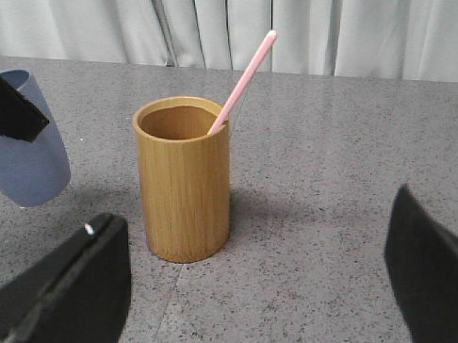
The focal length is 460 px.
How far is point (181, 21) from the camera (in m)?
0.791
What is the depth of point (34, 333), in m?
0.071
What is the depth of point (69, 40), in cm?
85.0
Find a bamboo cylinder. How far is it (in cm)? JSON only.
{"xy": [183, 160], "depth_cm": 36.8}
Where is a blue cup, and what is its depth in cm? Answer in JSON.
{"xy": [29, 171], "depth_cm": 39.2}
